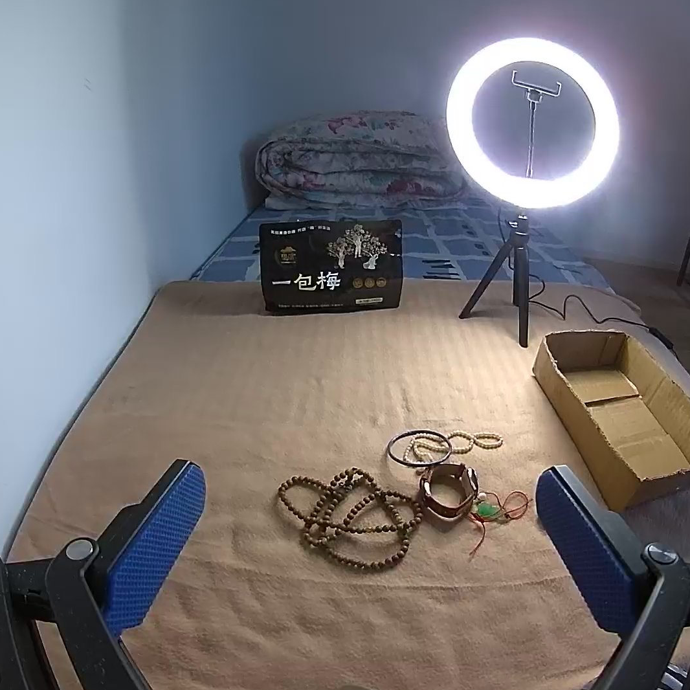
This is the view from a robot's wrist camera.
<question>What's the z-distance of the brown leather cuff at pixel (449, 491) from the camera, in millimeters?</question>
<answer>379 millimeters</answer>
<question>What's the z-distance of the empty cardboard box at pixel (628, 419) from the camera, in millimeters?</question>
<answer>445 millimeters</answer>
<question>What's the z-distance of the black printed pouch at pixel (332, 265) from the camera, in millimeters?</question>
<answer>636 millimeters</answer>
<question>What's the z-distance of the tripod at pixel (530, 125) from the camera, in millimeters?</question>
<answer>465 millimeters</answer>
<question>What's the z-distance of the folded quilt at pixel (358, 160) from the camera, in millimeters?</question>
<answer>1177 millimeters</answer>
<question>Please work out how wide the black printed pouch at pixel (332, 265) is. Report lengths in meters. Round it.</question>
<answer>0.15 meters</answer>
